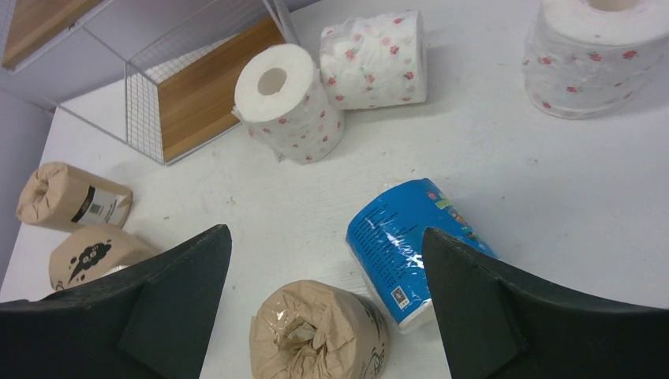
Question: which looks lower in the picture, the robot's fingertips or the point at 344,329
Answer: The point at 344,329.

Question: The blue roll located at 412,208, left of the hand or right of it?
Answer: Right.

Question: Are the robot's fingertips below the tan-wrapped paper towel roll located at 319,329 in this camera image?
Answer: No.

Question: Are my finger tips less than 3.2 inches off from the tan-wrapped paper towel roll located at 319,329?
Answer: No.

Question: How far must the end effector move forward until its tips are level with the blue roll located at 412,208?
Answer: 9.8 centimeters.

